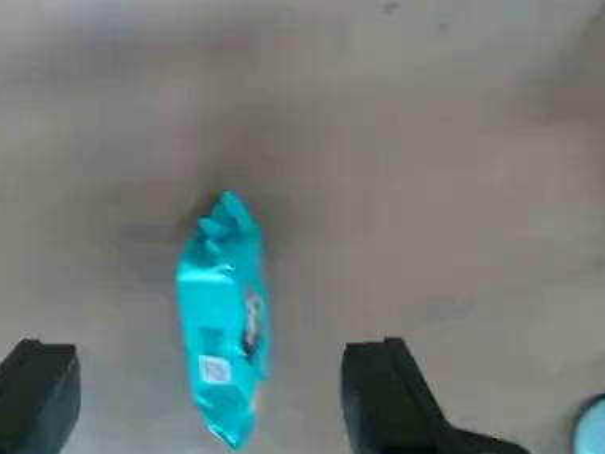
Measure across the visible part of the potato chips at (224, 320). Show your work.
True span ≈ 13.0 cm
Opposite edges: (214, 202), (235, 448)
Span in the image = sqrt((235 - 214)^2 + (448 - 202)^2) = 247 px
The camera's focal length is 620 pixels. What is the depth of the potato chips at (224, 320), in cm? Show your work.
Distance = focal length * true span / span in the image = 620 * 13.0 / 247 = 32.6 cm
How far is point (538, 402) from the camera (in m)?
0.425
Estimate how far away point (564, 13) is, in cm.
35.2
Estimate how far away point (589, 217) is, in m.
0.392
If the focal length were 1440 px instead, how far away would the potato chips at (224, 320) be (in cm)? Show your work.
Distance = focal length * true span / span in the image = 1440 * 13.0 / 247 = 75.8 cm
